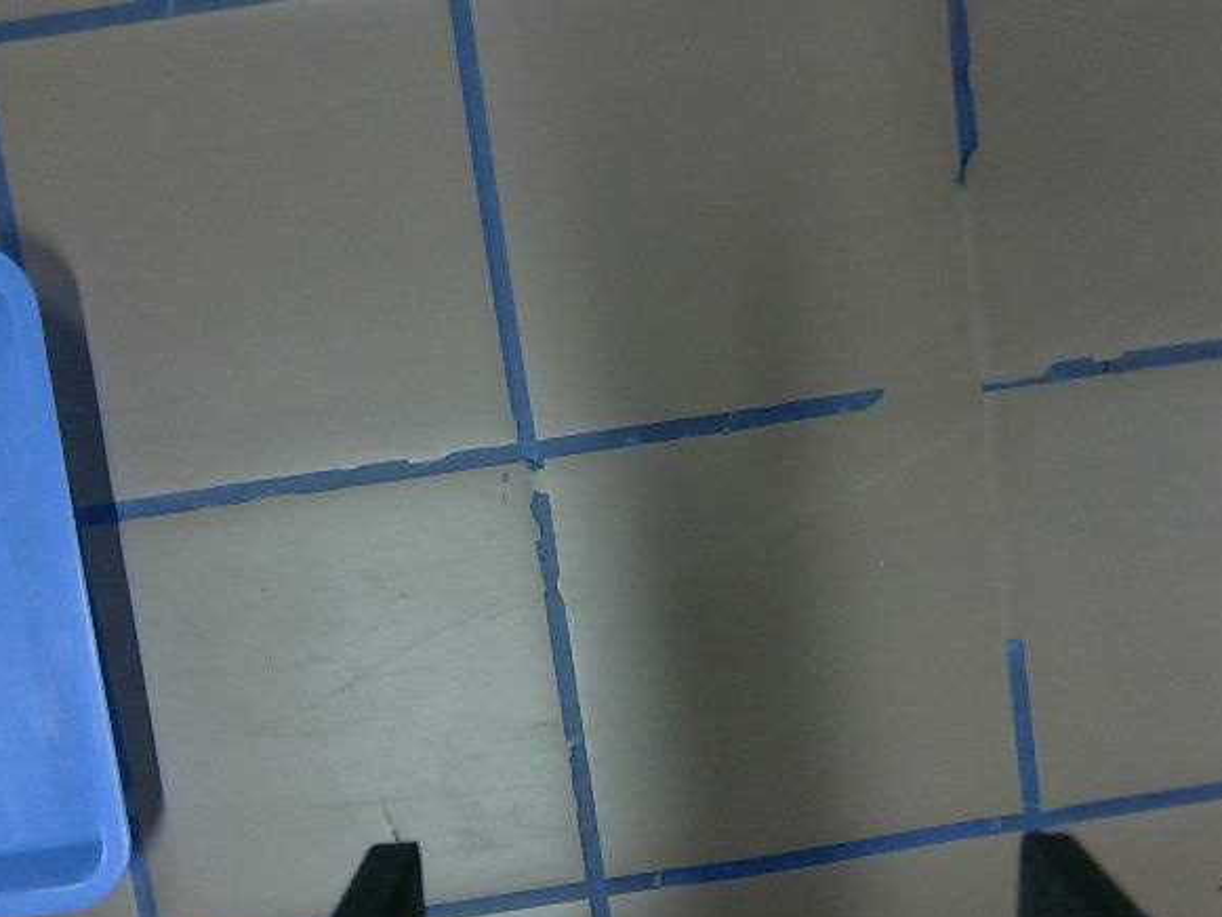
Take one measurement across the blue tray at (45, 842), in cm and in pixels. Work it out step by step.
Physical size ~ 28.5 cm
Opposite edges: (44, 350), (44, 913)
Apparent size = 913 - 350 = 563 px
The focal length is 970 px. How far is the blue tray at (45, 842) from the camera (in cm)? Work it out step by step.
Distance = focal length * physical size / apparent size = 970 * 28.5 / 563 = 49.1 cm
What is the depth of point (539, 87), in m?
0.484
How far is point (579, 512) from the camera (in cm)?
50.7
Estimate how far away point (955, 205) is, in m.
0.496
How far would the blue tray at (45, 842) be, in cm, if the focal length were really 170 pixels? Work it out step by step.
Distance = focal length * physical size / apparent size = 170 * 28.5 / 563 = 8.6 cm
